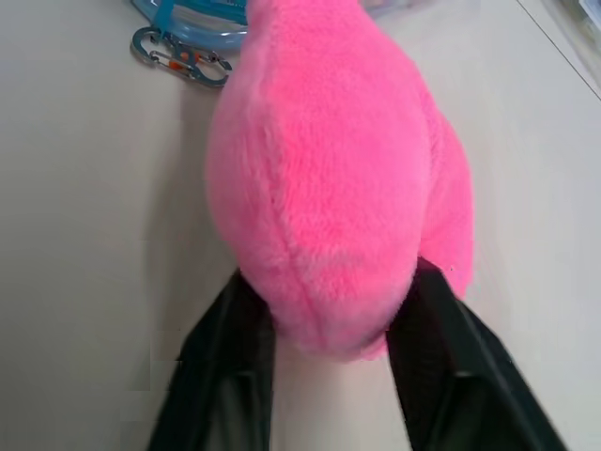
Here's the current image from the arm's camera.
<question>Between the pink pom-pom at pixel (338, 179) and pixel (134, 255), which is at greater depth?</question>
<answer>It's pixel (134, 255).</answer>
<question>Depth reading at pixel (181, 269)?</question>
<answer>I'd estimate 0.110 meters.</answer>
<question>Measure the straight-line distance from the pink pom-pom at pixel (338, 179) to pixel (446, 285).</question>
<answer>Somewhere around 0.028 meters.</answer>
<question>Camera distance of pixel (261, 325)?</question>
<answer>0.063 meters or so.</answer>
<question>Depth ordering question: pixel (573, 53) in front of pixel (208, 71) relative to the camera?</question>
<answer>no</answer>
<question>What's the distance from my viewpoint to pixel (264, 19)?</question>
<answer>Around 0.078 meters.</answer>
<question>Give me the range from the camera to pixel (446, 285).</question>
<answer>Depth: 0.067 meters.</answer>
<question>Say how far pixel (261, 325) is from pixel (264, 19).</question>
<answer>Somewhere around 0.062 meters.</answer>
